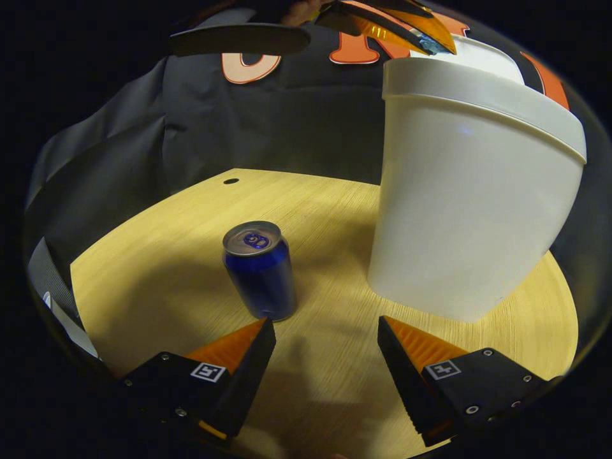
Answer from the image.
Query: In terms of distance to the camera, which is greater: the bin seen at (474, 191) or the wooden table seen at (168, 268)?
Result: wooden table
